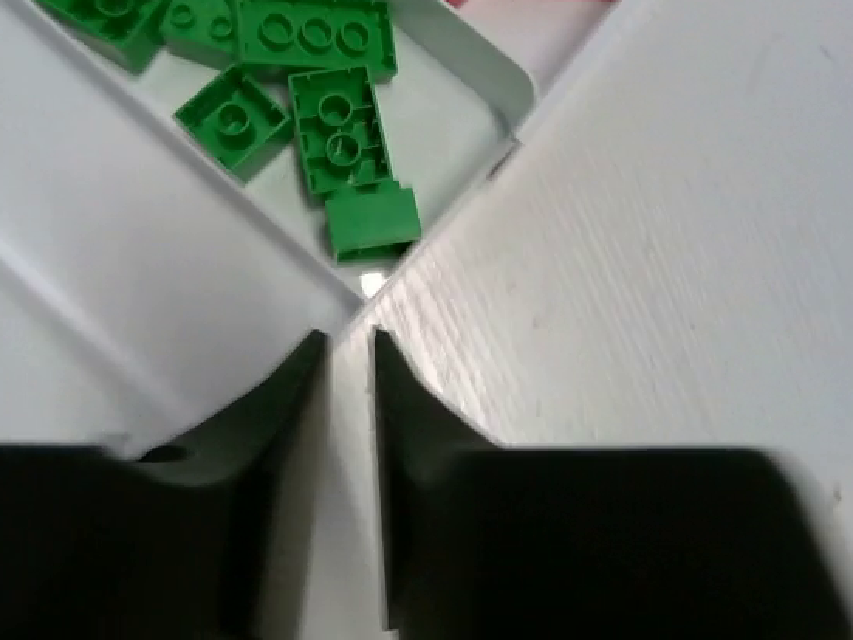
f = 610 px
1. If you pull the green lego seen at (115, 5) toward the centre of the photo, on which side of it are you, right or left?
right
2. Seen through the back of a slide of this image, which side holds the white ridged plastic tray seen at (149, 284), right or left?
right
